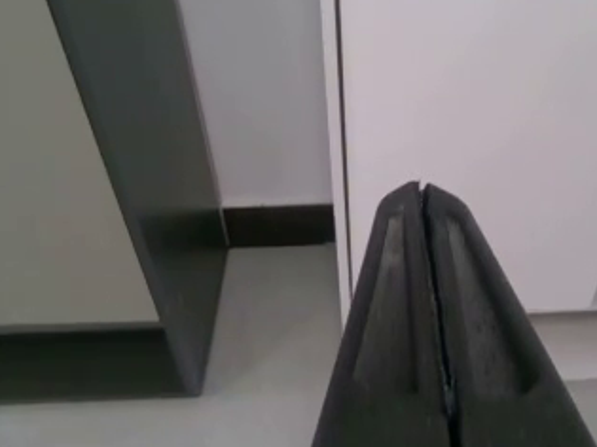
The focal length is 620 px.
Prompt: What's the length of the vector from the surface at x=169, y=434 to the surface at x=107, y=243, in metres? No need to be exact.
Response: About 0.24m apart.

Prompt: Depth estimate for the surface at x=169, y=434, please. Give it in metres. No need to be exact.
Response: Approximately 0.68m.

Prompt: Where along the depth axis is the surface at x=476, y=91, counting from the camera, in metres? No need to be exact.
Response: Roughly 0.44m.

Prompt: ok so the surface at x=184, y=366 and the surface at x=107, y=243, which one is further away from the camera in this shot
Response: The surface at x=184, y=366 is farther.

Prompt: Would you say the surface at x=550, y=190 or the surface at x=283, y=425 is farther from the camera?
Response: That would be the surface at x=283, y=425.

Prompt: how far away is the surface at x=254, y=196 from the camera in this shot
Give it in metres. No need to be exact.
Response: Approximately 0.83m.

